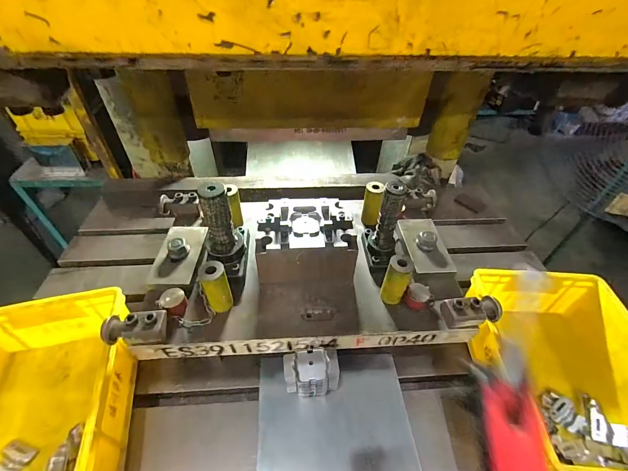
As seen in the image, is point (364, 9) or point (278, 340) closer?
point (364, 9)

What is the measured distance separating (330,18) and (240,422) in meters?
0.597

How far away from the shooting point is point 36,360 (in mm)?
591

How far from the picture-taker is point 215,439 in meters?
0.517

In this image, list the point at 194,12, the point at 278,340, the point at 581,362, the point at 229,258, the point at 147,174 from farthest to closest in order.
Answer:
the point at 147,174
the point at 581,362
the point at 229,258
the point at 278,340
the point at 194,12

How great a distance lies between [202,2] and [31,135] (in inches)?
58.90

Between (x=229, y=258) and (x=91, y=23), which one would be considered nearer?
(x=91, y=23)

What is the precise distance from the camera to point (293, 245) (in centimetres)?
52.8

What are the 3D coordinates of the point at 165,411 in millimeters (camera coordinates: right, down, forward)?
(-261, 309, 536)

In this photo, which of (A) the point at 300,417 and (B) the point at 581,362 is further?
(B) the point at 581,362

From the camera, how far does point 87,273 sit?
743 millimetres

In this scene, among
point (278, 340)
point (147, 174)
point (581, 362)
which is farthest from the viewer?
point (147, 174)

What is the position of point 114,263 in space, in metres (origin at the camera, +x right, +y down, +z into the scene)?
(-0.532, 0.075, 0.813)

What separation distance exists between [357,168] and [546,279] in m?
0.789

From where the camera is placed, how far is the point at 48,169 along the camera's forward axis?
47.58 inches

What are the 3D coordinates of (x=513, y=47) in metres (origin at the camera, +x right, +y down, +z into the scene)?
(0.081, -0.077, 0.124)

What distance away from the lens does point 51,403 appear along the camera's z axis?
21.44 inches

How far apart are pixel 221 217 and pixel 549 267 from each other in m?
2.168

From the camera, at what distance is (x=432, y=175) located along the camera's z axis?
0.946 meters

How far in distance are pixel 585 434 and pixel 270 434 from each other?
0.542 metres

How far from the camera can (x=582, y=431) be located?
0.531 meters

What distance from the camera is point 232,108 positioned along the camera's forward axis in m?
0.307

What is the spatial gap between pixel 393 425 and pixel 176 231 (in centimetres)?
55.4
